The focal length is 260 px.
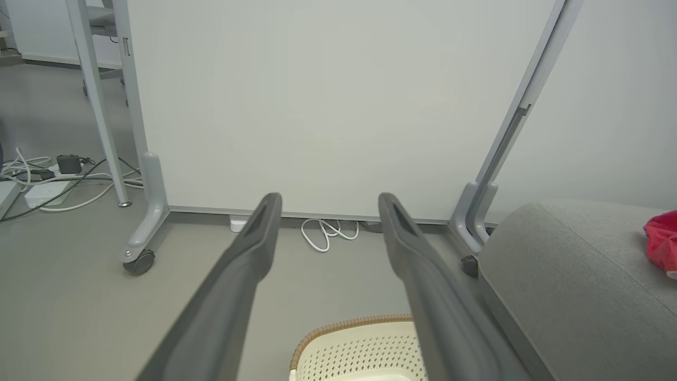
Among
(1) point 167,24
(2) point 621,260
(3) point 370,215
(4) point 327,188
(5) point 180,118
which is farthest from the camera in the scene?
(3) point 370,215

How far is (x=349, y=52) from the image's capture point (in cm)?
60.9

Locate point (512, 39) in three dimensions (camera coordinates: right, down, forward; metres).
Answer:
(0.438, -0.364, 0.638)

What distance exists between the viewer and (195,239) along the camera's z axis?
2.463 feet

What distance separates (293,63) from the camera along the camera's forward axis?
605 millimetres

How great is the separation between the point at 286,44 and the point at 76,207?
0.839 m

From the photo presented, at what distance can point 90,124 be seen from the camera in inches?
51.45

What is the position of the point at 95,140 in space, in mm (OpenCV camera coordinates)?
(-1148, -203, 1170)

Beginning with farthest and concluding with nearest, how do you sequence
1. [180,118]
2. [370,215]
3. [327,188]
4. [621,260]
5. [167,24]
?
[370,215] → [327,188] → [180,118] → [167,24] → [621,260]

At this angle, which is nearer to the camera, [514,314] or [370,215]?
[514,314]

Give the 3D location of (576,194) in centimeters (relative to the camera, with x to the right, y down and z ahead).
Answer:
(88.2, 4.1, 93.2)

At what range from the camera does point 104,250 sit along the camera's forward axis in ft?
2.180

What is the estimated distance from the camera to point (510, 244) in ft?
1.926

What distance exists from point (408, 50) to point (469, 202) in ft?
1.794

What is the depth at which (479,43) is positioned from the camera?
0.634m

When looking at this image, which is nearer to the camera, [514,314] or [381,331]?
[381,331]

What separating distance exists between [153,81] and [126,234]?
44.8 cm

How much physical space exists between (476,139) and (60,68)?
3297 mm

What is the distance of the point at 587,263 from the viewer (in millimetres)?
431

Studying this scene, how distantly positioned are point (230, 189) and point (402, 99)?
542 millimetres

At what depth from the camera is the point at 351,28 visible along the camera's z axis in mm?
583

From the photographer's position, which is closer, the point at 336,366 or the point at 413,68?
the point at 336,366

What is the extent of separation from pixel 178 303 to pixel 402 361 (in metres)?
0.505
